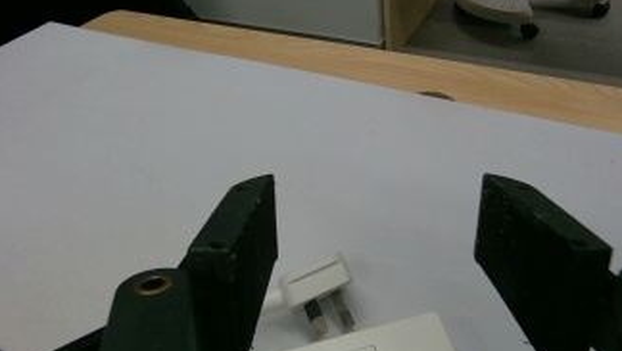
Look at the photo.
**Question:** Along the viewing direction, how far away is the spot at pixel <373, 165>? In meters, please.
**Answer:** About 0.306 meters

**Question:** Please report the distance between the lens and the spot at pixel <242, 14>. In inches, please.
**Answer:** About 65.4 inches

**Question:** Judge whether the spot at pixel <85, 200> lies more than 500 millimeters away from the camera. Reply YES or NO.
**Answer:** NO

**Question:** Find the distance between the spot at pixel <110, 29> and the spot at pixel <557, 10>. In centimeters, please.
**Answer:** About 178.9 centimeters

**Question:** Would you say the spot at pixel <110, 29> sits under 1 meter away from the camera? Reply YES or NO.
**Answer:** YES

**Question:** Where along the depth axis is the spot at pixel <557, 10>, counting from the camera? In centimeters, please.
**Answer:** About 169.6 centimeters

